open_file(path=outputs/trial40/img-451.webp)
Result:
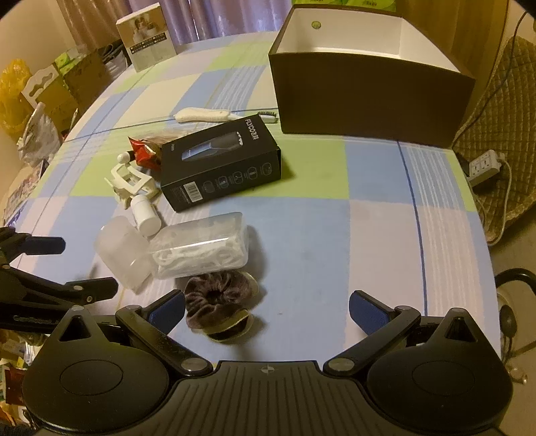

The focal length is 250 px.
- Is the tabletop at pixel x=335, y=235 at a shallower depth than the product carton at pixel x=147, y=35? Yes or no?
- yes
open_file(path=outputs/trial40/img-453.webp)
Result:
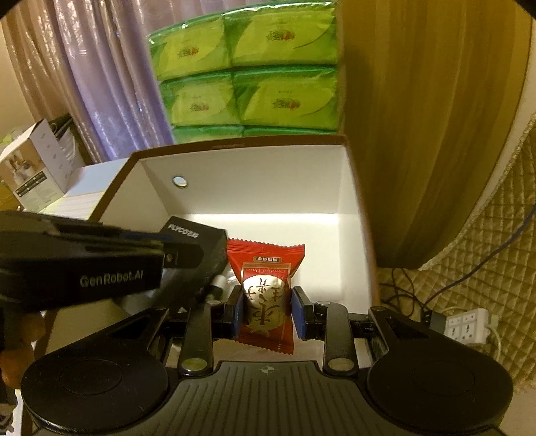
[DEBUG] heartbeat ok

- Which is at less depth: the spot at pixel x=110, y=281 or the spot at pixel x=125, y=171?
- the spot at pixel x=110, y=281
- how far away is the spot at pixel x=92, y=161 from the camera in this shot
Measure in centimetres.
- approximately 138.9 cm
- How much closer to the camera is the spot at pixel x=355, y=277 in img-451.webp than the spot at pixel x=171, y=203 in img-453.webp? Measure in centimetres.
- 12.1 cm
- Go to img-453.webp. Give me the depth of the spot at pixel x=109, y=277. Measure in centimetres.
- approximately 8.5 cm
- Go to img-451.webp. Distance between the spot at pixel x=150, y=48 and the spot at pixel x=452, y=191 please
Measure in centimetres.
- approximately 78.4 cm
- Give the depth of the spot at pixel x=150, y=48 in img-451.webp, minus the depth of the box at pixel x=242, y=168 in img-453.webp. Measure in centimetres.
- 24.3 cm
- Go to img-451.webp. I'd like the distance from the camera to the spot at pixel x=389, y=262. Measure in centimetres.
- approximately 21.3 cm
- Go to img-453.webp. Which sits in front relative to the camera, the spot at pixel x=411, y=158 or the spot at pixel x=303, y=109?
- the spot at pixel x=303, y=109
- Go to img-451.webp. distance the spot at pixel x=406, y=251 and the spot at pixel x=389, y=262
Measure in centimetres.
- approximately 2.2 cm
